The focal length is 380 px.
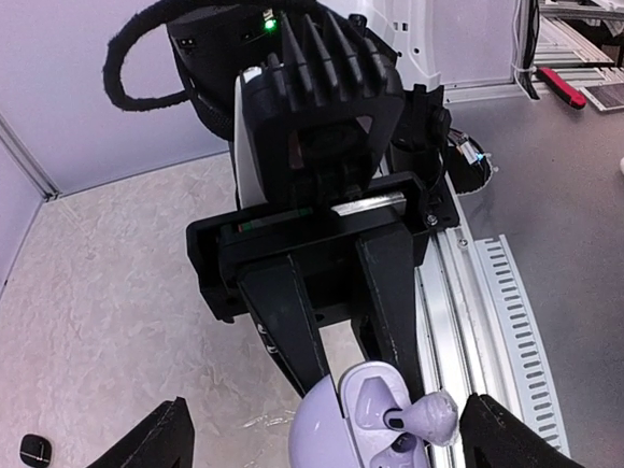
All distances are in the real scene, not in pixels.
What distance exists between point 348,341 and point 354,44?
0.340 meters

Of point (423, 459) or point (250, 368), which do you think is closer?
point (423, 459)

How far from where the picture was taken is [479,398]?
0.085 metres

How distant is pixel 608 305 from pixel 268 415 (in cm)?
37.8

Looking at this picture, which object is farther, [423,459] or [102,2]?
[102,2]

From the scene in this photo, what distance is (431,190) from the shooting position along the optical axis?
0.452 meters

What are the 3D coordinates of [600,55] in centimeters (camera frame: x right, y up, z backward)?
(63.8, 39.7, -60.5)

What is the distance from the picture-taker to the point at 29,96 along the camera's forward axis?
575mm

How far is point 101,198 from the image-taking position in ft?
2.095

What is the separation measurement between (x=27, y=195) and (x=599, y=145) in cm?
110.6

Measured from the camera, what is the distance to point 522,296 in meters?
0.357

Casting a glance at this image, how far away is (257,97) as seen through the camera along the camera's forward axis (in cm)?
7.2

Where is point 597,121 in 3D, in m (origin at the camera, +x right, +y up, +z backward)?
(0.473, 0.188, -0.487)

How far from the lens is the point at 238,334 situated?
40.9 centimetres

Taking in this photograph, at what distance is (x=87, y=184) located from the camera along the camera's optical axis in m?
0.776

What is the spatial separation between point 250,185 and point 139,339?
0.380 metres

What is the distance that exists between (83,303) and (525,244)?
0.599 metres

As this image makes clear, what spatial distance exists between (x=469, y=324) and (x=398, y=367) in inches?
11.03

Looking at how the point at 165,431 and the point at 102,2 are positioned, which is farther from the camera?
the point at 102,2

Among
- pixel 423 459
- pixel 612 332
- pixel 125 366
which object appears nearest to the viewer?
pixel 423 459

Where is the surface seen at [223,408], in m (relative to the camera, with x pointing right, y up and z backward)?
(-0.092, -0.179, -0.357)

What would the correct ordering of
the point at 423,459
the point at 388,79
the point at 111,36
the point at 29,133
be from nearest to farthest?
the point at 388,79 < the point at 423,459 < the point at 111,36 < the point at 29,133

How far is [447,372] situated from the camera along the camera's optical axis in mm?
333
